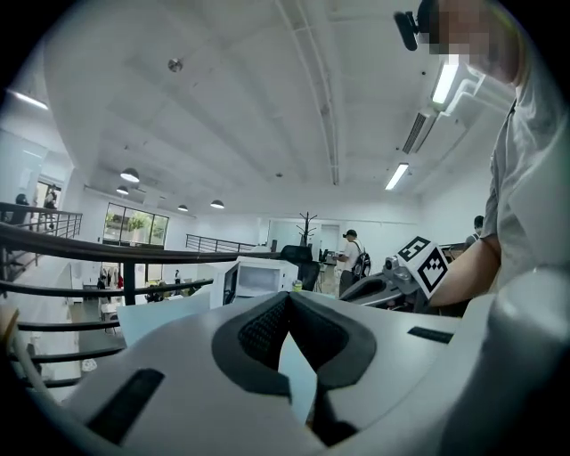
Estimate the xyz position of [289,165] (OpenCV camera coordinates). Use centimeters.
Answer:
(11.1, -195.4, 406.0)

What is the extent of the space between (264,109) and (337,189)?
11.196ft

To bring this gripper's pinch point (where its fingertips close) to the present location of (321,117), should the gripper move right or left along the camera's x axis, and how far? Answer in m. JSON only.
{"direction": "right", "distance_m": 0.631}

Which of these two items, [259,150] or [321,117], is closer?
[321,117]

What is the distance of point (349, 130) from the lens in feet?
7.51

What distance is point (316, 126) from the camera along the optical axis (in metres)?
2.41

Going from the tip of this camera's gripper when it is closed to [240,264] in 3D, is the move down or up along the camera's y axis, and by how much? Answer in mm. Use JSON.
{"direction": "down", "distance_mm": 204}

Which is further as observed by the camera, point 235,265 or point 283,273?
point 283,273

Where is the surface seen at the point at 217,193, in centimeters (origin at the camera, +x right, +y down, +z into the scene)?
(-354.8, -169.7, 641.6)

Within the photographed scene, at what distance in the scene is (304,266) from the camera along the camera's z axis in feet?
4.53

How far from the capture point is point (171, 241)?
5651mm

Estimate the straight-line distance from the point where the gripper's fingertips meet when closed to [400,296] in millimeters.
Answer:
178

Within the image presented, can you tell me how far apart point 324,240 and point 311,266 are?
388.0 cm

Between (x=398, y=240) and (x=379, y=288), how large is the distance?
190.71 inches

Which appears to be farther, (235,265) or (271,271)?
(271,271)

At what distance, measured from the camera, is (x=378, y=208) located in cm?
394.8

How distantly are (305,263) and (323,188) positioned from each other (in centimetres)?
393.8

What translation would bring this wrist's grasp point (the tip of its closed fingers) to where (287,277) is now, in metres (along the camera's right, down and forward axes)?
(-0.002, 0.311, 0.813)

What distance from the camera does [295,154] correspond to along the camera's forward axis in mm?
3532

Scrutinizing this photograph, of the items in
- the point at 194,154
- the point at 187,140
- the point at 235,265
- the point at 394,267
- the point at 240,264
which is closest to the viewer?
the point at 394,267

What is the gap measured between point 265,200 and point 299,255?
14.329 feet

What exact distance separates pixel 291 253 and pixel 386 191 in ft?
14.33

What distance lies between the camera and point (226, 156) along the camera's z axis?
12.462 feet

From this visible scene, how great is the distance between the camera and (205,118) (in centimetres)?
232.0

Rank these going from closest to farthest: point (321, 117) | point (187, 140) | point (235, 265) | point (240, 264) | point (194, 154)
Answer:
point (235, 265), point (240, 264), point (321, 117), point (187, 140), point (194, 154)

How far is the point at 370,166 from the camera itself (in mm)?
3248

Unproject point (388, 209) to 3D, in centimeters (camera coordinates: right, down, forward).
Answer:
(338.4, -55.4, 381.0)
